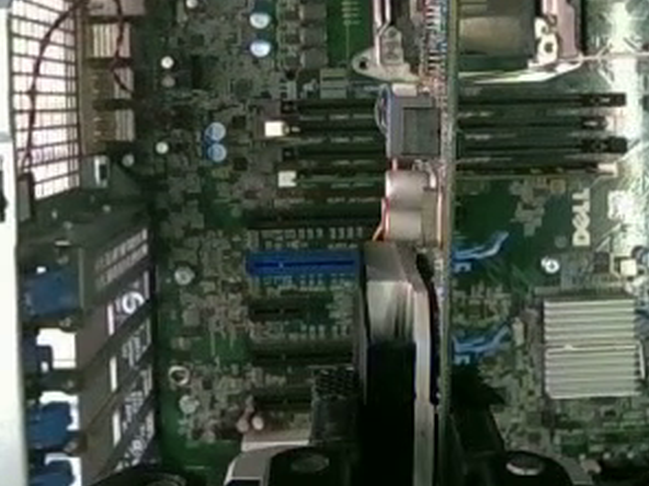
In this shot, the vertical image direction of the motherboard seen at (615, 3) with respect to the finned silver heatsink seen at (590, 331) is up.
To be horizontally centred in the photo, the motherboard seen at (615, 3) would need to move left.
The direction the finned silver heatsink must move sideways to be horizontally centred in the image is left.
